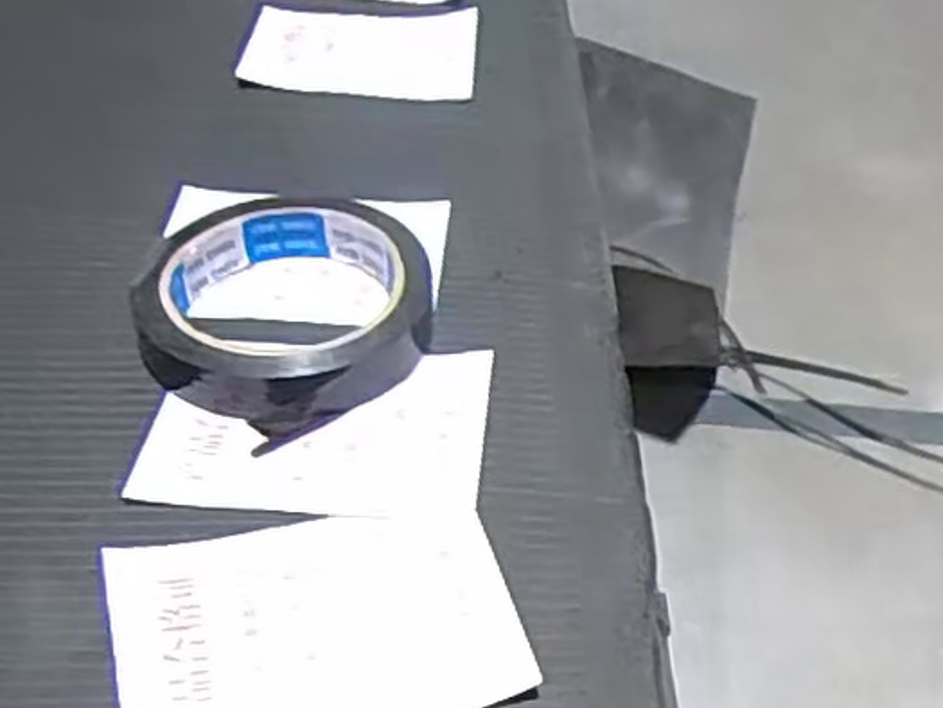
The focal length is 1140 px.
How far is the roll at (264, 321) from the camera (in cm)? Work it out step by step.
Edge pixels: (131, 321), (433, 321)
Physical size ≈ 10.4 cm
Apparent size = 433 − 131 = 302 px
Depth = focal length × physical size ÷ apparent size = 1140 × 10.4 ÷ 302 = 39.3 cm
